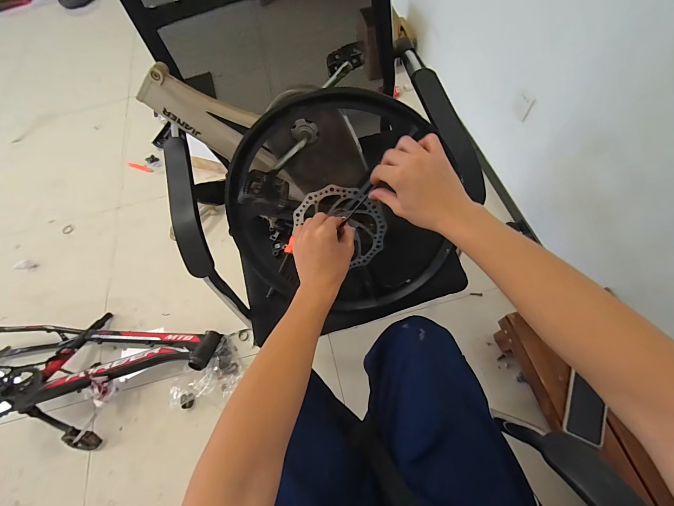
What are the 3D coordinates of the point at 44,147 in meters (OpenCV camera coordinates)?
(-1.587, -0.569, 1.680)

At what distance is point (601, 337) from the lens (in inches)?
9.73

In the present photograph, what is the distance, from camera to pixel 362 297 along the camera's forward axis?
2.092ft

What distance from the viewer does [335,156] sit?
570 millimetres

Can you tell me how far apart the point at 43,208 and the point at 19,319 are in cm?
52.0

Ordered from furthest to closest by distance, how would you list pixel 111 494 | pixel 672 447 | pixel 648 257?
1. pixel 111 494
2. pixel 648 257
3. pixel 672 447

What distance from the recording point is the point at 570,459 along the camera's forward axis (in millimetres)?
348

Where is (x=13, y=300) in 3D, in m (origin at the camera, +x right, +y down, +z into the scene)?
(-1.320, 0.196, 1.264)

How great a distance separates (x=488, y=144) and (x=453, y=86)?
291 mm

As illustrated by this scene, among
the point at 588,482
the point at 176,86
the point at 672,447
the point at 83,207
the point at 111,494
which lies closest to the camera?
the point at 672,447

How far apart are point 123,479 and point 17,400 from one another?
38.3 cm

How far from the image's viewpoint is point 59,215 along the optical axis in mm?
1405

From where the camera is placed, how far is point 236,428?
25.7 centimetres

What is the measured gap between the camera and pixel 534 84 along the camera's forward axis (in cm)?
94.1

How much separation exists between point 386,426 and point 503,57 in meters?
1.148

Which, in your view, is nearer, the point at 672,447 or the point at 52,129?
the point at 672,447

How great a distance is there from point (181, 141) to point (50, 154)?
5.249 feet

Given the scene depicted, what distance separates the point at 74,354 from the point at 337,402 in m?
0.990

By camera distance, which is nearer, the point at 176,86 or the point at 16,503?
the point at 176,86

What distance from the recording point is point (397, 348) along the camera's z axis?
1.792 ft

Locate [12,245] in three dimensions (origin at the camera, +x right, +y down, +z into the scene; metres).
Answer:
(-1.436, -0.034, 1.371)

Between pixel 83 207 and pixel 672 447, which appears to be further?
pixel 83 207

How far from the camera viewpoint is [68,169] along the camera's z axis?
4.950ft
